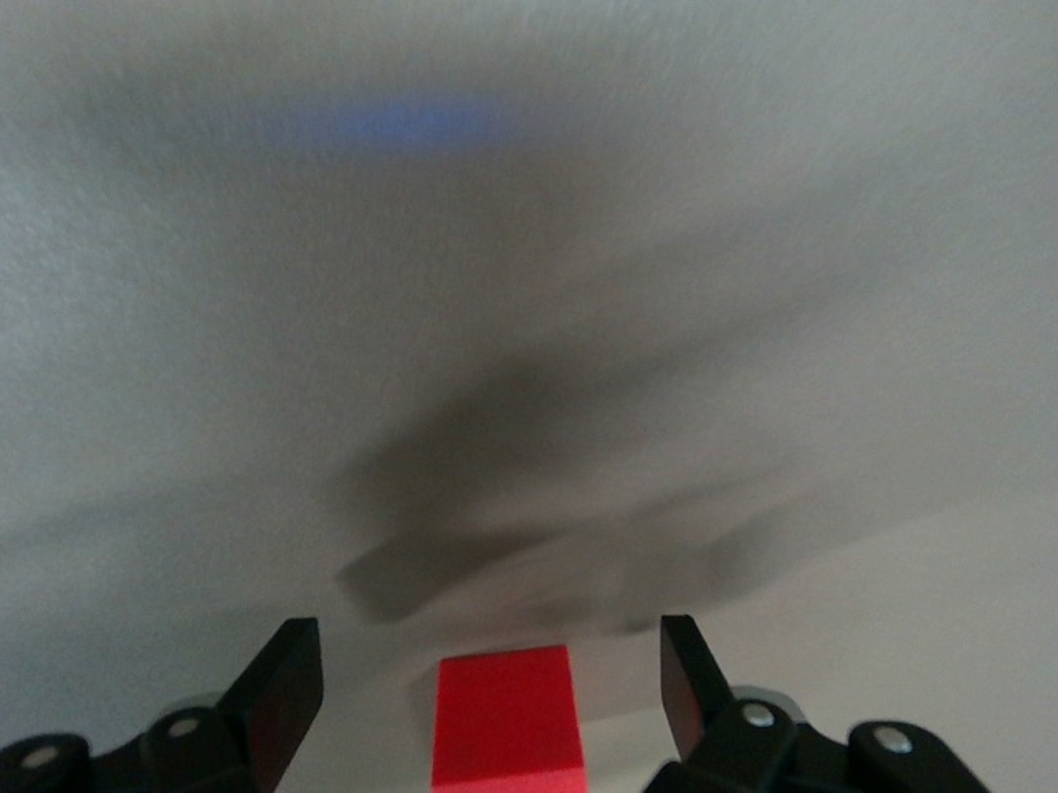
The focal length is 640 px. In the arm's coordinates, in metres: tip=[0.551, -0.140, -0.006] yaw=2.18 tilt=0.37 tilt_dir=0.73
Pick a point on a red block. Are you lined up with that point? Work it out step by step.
Red block: pixel (505, 734)
Where the gripper would land: (491, 613)
Gap right in the image ~ 0.003 m
Gap up in the image ~ -0.019 m
Image right, in the arm's axes = (cos(yaw), sin(yaw)) = (cos(2.18), sin(2.18)) = (-0.572, 0.820)
Image up, in the arm's axes = (-sin(yaw), cos(yaw)) = (-0.820, -0.572)
Move = gap right * image right + gap up * image up = 0.003 * (-0.572, 0.820) + (-0.019) * (-0.820, -0.572) = (0.014, 0.013) m
Target = tip + move = (0.551, -0.140) + (0.014, 0.013) = (0.565, -0.127) m
Distance to move = sqrt(0.014**2 + 0.013**2) = 0.019 m
Lined up (within 0.02 m)? 0.019 < 0.02, so yes
